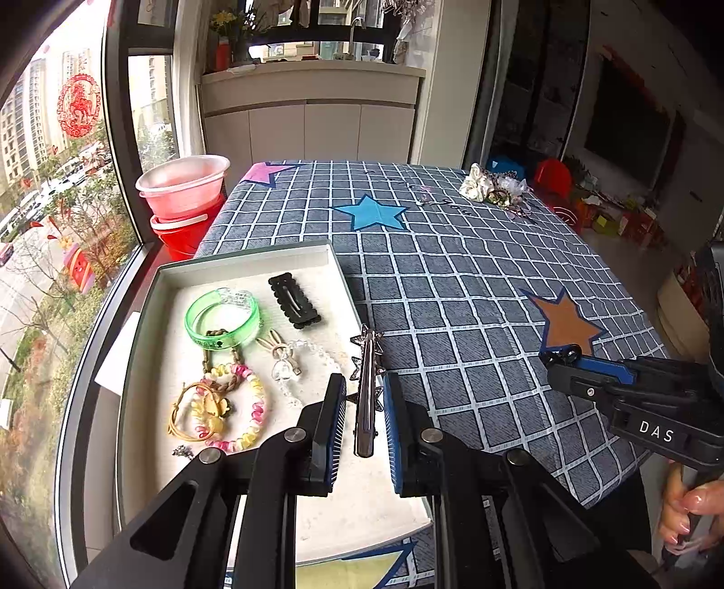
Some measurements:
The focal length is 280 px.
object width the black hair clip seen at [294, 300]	2.8 cm
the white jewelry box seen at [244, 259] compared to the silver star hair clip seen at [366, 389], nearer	the silver star hair clip
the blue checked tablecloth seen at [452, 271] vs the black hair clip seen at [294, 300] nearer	the black hair clip
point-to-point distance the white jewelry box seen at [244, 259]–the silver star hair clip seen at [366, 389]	23.5 cm
